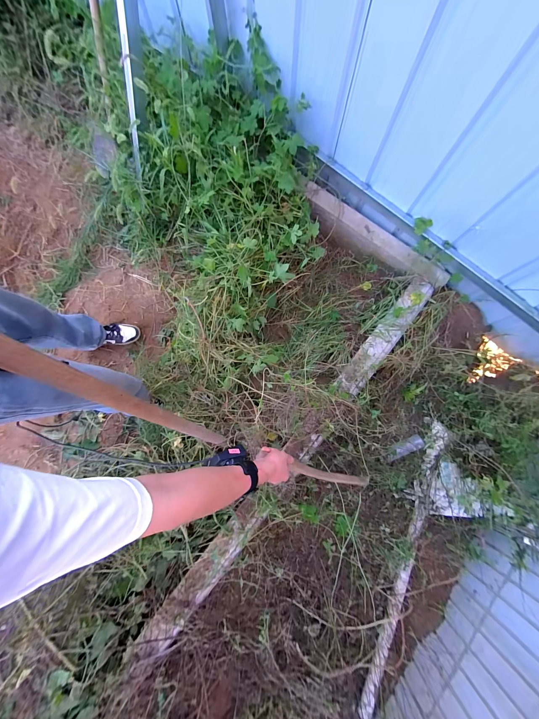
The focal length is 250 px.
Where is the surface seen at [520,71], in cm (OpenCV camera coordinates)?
(61.1, -70.2, 60.9)

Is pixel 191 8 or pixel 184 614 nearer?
pixel 184 614

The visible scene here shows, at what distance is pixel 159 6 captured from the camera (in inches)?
39.19

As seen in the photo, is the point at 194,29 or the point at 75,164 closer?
the point at 194,29

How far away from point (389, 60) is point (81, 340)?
150.2cm

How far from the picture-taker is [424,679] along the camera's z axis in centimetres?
88.1

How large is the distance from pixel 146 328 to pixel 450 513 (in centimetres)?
153.8

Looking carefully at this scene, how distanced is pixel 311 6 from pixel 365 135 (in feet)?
1.477

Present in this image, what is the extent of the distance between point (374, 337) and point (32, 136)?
6.521 ft

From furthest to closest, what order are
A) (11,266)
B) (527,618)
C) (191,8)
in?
(11,266)
(191,8)
(527,618)

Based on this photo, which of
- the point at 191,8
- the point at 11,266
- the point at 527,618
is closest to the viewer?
the point at 527,618

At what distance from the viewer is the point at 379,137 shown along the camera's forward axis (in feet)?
3.528

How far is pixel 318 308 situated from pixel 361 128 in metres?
0.815

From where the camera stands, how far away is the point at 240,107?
104.5 centimetres

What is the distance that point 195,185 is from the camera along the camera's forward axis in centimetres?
102.0

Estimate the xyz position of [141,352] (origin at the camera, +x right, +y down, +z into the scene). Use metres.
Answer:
(-0.586, -0.034, 1.149)

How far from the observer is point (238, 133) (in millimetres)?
1029

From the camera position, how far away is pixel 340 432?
0.878 m

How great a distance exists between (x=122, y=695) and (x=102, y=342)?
46.20 inches

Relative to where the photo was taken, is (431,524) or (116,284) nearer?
(431,524)

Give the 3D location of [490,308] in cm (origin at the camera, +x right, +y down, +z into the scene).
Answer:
(91.4, -21.0, 103.5)

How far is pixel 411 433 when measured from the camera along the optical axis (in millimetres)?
1116

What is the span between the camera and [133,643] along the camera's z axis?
2.638 feet
